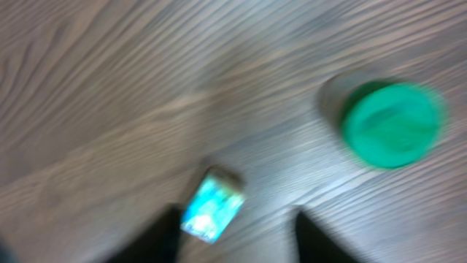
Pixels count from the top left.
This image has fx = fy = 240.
How wide is the round lid from the gripper's point of view in millimetres? Return JSON. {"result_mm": 62}
What depth would a depth sensor at the camera report for the round lid in millimetres? Return JSON. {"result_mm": 169}
